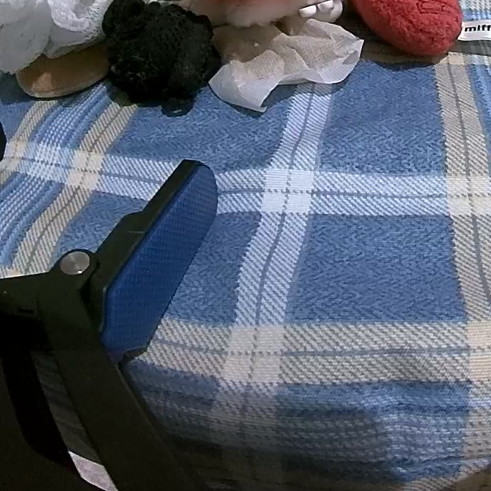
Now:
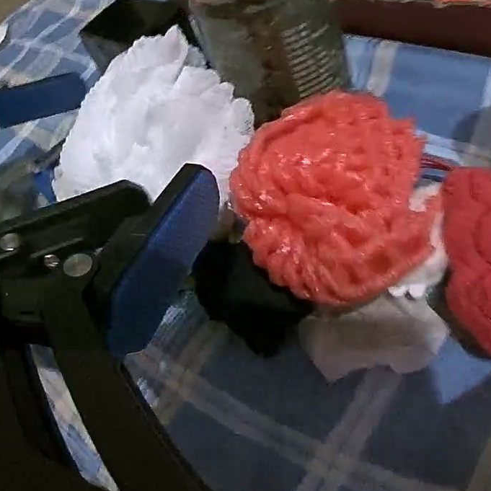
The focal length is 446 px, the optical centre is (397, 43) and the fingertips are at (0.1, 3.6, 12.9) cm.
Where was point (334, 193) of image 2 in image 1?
out of view
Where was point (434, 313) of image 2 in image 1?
[346, 31]
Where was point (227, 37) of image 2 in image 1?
out of view
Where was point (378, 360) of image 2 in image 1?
[304, 76]
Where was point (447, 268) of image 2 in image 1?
out of view
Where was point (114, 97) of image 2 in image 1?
out of view
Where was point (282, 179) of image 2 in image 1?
out of view
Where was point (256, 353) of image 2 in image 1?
[170, 116]
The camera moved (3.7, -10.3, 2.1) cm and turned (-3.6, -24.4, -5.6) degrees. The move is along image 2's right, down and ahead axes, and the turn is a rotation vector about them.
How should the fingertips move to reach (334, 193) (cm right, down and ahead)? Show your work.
In image 1: out of view, so can't triangulate
Estimated depth: about 11.2 cm
Right of the camera: about -1.7 cm
Down from the camera: about 3.9 cm
From the fingertips = (right, down, depth) - fingertips = (-1.7, 3.9, 11.2) - (0.1, 3.6, 12.9) = (-1.8, 0.3, -1.7) cm
Would closing now pinch that exact spot? yes
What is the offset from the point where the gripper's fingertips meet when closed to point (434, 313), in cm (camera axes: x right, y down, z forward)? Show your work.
In image 1: (346, 31)
Lens distortion: too large to triangulate
Estimated depth: about 12.9 cm
Right of the camera: about 1.2 cm
Down from the camera: about 9.1 cm
From the fingertips = (right, down, depth) - fingertips = (1.2, 9.1, 12.9) - (0.1, 3.6, 12.9) = (1.1, 5.5, 0.0) cm
Would closing now pinch that exact spot? no
